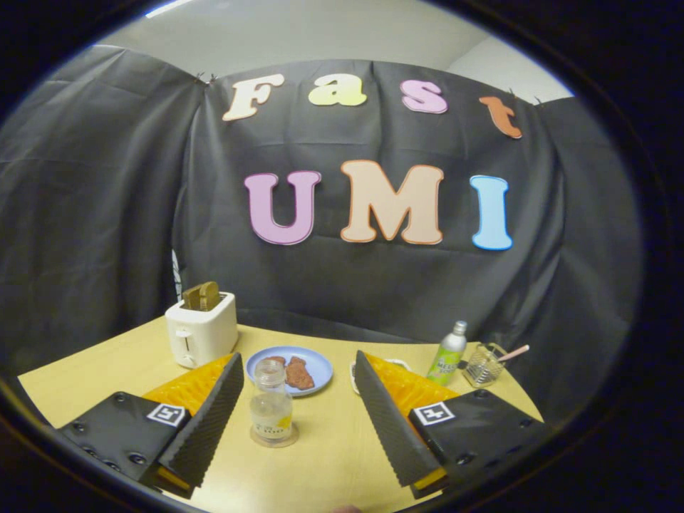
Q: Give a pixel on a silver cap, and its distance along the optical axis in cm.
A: column 460, row 327, 41.6 cm
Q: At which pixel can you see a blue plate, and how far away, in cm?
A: column 311, row 363, 50.8 cm
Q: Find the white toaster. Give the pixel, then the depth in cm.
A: column 200, row 333, 40.7 cm
